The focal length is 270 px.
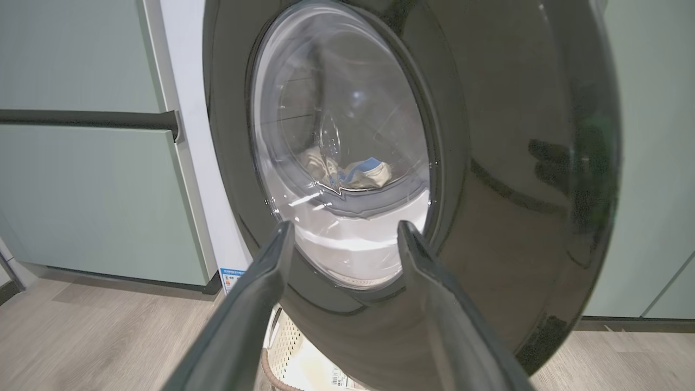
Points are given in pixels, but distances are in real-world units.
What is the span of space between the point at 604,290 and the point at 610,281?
3.2 cm

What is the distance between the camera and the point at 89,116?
0.451 meters

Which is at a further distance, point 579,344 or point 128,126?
point 579,344

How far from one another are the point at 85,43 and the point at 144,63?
100mm

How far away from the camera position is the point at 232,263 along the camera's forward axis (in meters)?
0.591

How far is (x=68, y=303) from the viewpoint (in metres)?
0.676

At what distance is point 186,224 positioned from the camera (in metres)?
0.550

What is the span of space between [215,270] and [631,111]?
84.7 cm

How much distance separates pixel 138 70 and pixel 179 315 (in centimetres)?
58.3

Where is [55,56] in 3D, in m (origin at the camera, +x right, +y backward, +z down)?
(-0.474, -0.402, -0.218)

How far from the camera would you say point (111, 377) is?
1.746ft

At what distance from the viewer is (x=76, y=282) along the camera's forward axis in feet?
2.442

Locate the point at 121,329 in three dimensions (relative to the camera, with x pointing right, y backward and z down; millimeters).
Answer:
(-551, -628, 342)

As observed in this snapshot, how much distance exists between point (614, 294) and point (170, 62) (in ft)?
3.249

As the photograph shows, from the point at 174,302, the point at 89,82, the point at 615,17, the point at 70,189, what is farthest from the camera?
the point at 174,302

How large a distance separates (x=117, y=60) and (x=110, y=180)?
0.782 ft

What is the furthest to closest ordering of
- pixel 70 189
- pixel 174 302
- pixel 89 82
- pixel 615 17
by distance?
pixel 174 302
pixel 70 189
pixel 89 82
pixel 615 17

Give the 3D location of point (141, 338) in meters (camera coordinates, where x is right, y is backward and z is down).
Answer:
(-0.486, -0.611, 0.351)

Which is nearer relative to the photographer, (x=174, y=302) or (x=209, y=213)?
(x=209, y=213)

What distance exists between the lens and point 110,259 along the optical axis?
0.619 m

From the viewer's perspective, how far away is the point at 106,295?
2.332ft

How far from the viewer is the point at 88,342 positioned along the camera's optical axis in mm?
591

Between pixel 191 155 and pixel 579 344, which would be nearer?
pixel 191 155
